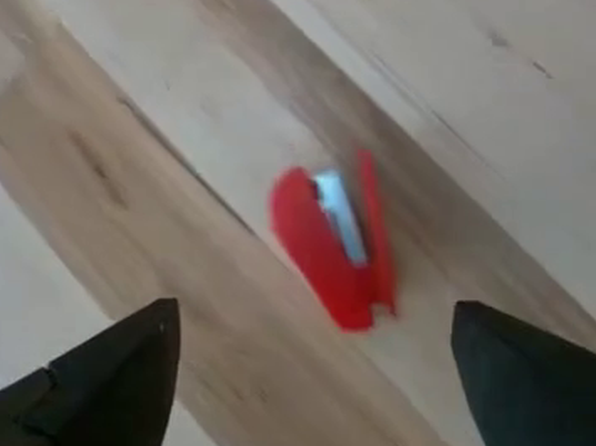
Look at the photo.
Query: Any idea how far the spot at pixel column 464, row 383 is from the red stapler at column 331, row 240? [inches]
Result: Around 1.6 in.
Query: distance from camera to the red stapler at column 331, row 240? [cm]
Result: Its depth is about 12.1 cm.
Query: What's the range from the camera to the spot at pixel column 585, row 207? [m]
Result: Depth: 0.127 m.
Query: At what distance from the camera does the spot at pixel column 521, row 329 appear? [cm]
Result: Somewhere near 9.0 cm.
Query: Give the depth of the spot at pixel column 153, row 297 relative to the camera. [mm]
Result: Approximately 140 mm.
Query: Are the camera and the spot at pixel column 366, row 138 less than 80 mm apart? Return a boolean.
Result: False
